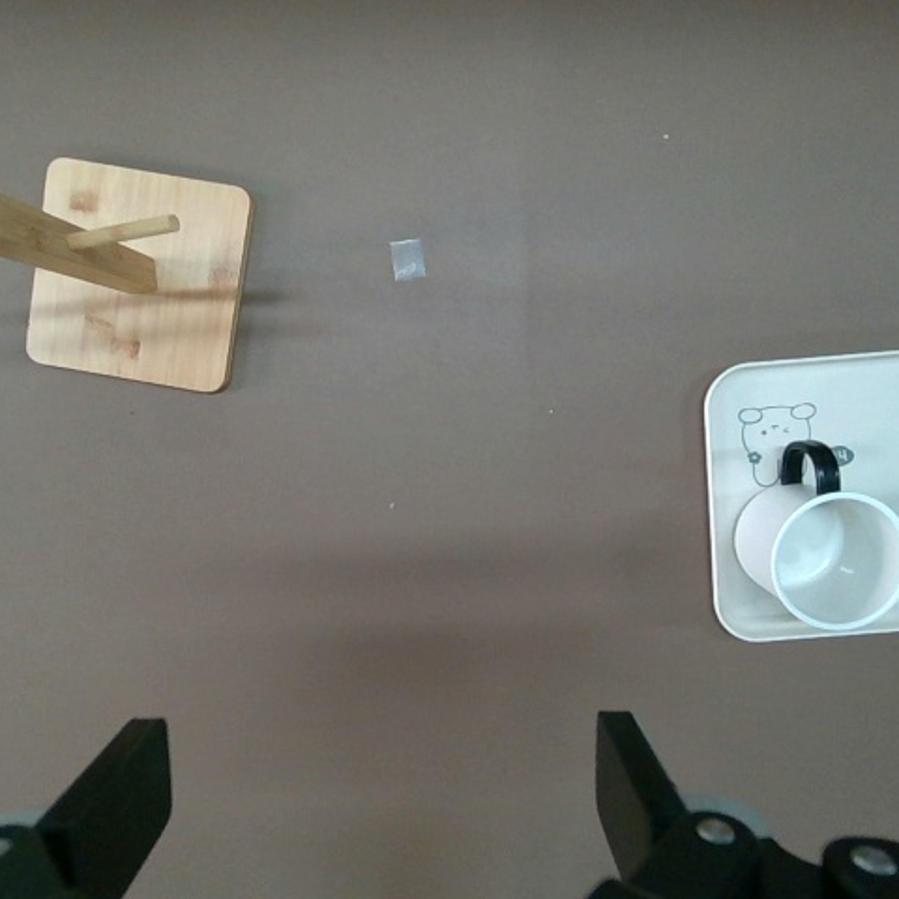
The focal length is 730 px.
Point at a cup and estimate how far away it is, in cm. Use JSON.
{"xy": [825, 547], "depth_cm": 56.8}
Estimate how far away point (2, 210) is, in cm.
36.4
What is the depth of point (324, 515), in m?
0.583
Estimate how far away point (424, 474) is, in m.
0.577
